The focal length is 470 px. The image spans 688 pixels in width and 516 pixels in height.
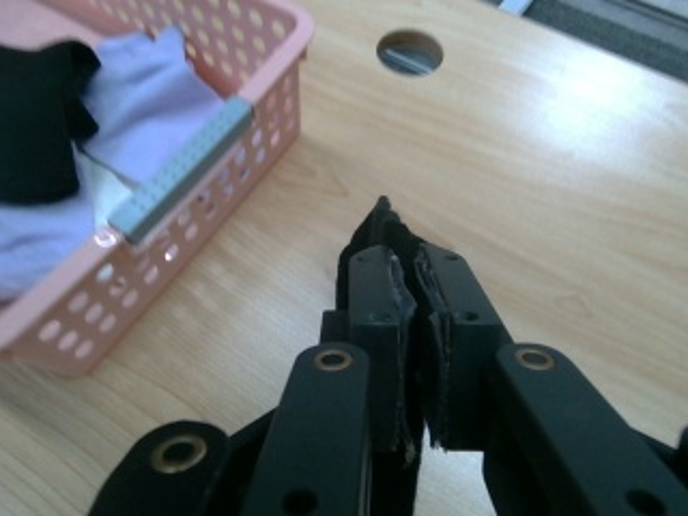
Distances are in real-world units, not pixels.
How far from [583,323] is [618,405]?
4.5 centimetres

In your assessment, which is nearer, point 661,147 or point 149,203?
point 149,203

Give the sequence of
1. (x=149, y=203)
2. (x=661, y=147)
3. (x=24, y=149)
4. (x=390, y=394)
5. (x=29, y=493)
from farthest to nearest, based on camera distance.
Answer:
(x=661, y=147)
(x=24, y=149)
(x=29, y=493)
(x=149, y=203)
(x=390, y=394)

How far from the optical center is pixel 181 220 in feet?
0.79

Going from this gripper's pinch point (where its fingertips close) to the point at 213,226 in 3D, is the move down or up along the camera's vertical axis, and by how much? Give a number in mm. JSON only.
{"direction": "up", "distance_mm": 24}

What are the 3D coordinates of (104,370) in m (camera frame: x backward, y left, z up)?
(-0.241, 0.121, -0.057)

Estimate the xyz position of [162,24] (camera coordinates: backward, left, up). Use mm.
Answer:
(-304, 117, 150)

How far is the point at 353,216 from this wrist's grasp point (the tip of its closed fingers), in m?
0.17

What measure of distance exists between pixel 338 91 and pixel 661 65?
1244 millimetres

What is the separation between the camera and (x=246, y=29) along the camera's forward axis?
0.26 m

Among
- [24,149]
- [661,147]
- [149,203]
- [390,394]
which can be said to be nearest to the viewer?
[390,394]

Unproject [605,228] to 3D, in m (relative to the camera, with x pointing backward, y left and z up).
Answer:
(-0.278, -0.160, 0.018)

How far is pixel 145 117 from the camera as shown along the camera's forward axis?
28.8 centimetres

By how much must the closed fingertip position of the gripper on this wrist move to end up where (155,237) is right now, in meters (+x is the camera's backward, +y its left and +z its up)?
(-0.112, 0.102, 0.016)

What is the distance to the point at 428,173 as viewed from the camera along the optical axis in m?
0.29

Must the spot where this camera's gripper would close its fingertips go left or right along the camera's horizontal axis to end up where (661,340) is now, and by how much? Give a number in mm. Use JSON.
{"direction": "right", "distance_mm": 161}

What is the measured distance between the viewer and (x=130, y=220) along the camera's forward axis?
18.3 centimetres

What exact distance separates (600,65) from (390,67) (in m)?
0.16

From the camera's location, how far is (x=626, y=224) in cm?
28.0

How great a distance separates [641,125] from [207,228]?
11.65 inches

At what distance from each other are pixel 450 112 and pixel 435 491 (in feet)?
0.77

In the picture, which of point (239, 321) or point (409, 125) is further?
point (409, 125)

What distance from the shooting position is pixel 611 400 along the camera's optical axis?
0.23 metres

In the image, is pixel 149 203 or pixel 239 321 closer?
pixel 149 203

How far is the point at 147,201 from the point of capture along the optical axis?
18.8 centimetres

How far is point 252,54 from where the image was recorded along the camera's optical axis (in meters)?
0.28

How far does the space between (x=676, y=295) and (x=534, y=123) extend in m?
0.14
